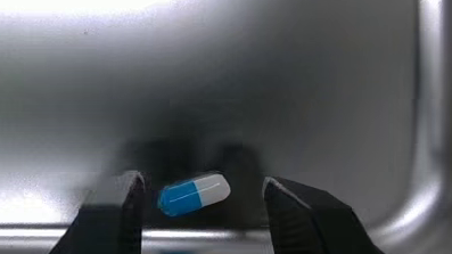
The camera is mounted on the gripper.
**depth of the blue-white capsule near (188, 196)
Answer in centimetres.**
11.8 cm from the camera.

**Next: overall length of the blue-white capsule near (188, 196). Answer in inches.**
I'd put the blue-white capsule near (188, 196) at 0.8 in.

